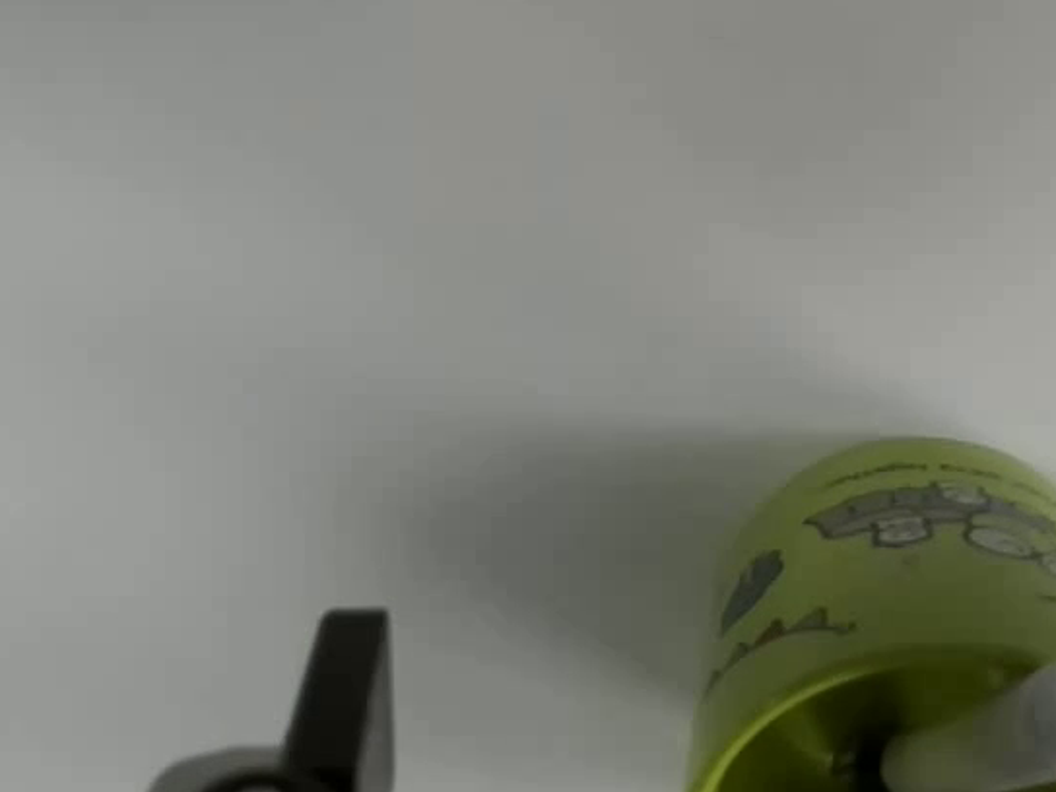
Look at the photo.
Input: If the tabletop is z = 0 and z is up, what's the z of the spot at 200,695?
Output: Its height is 0.000 meters.
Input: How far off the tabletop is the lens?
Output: The camera is at 0.288 meters.
